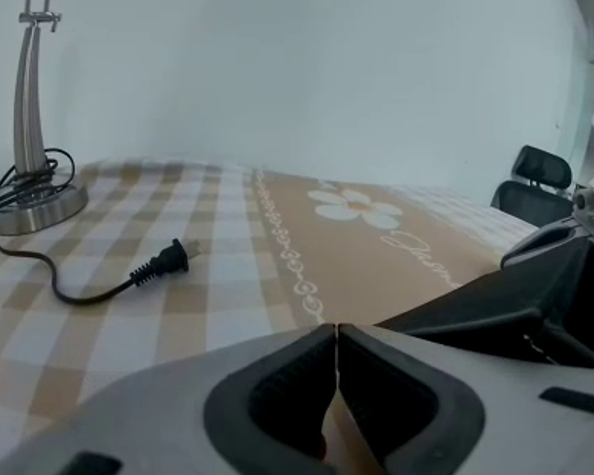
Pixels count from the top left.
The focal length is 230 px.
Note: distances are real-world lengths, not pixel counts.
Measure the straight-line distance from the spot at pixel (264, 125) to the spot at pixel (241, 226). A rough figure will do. 11 inches
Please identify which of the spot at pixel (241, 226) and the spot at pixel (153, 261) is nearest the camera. the spot at pixel (153, 261)
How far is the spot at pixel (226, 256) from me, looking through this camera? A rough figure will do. 9 inches
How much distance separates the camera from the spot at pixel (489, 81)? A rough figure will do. 20 inches
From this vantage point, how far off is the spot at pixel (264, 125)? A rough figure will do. 17 inches
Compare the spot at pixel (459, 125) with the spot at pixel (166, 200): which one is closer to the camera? the spot at pixel (166, 200)
